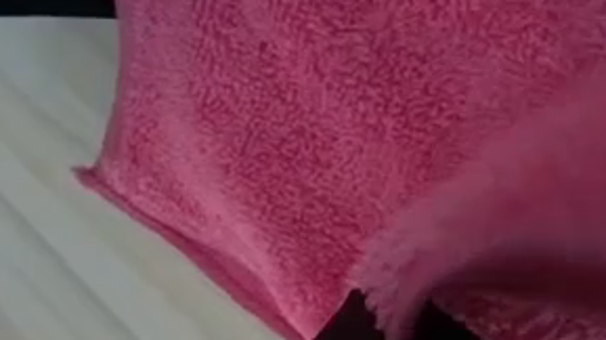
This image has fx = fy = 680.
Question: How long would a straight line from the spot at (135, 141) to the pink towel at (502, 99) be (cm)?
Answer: 10.9 cm

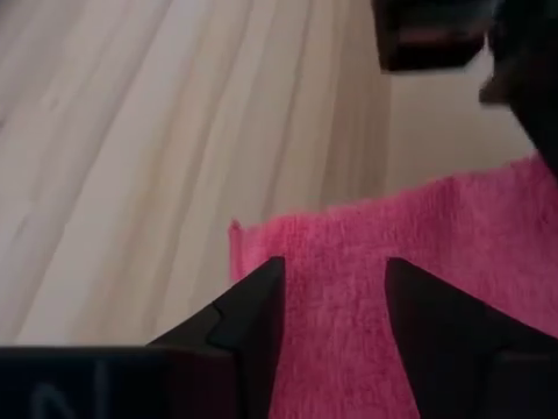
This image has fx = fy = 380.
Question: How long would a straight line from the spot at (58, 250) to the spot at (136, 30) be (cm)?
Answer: 14.6 cm

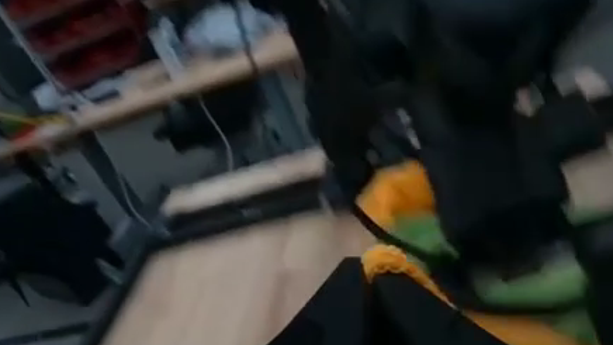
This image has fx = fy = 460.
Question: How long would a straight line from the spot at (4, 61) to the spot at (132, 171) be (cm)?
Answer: 134.0 cm

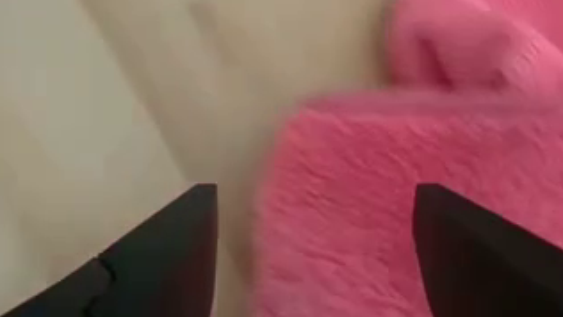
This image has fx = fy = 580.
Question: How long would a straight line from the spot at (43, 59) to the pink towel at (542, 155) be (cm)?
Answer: 11.3 cm

